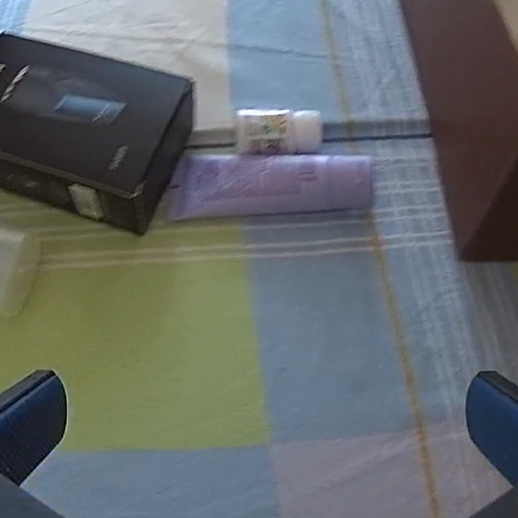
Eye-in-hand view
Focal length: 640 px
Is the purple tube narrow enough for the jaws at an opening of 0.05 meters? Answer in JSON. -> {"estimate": true}
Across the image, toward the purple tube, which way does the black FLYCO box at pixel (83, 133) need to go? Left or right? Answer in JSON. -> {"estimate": "right"}
